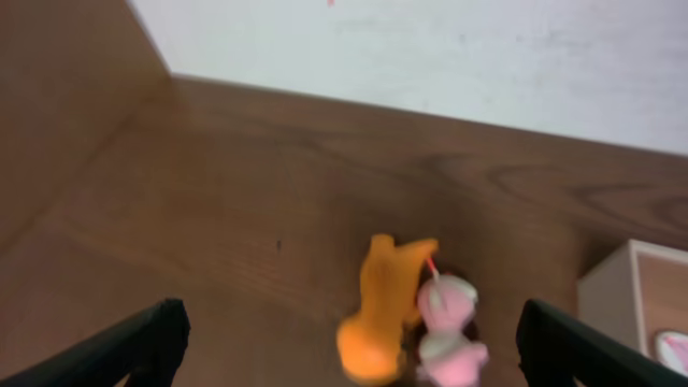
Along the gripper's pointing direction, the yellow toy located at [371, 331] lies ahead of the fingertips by 16.1 centimeters.
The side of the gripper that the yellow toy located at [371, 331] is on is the right.
